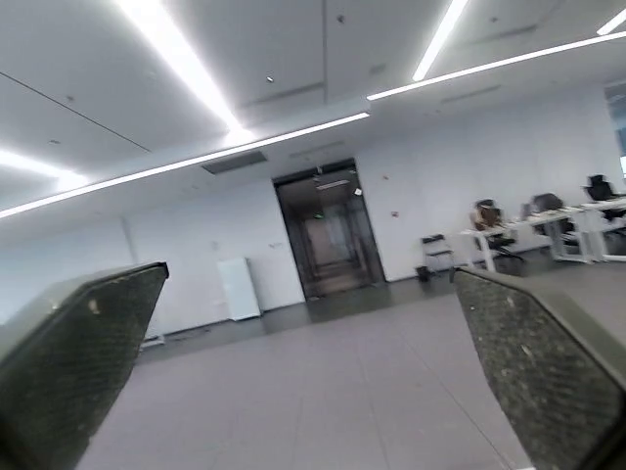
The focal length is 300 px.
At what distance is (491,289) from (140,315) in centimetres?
9.3

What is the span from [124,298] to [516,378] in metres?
0.10

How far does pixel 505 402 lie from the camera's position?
0.239 ft

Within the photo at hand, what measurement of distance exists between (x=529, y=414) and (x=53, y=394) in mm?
94

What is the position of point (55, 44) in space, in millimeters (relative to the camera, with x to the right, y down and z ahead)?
(-1477, -1196, 1672)

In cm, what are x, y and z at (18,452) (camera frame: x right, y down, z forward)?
(-4.7, 3.2, 4.6)

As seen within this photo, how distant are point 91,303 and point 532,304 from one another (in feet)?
0.30

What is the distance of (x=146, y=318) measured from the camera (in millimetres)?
85

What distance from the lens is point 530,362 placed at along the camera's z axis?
0.209ft

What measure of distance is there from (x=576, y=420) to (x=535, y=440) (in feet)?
0.05

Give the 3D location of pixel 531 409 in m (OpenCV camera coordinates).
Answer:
(0.048, 0.034, 0.064)

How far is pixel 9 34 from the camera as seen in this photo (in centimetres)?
150.9

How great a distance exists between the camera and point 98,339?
62mm

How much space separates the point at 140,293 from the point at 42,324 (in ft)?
0.10

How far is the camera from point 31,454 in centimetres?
4.8

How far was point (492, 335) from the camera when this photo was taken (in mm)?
77

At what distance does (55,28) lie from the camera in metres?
1.58

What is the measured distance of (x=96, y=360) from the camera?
0.204 feet
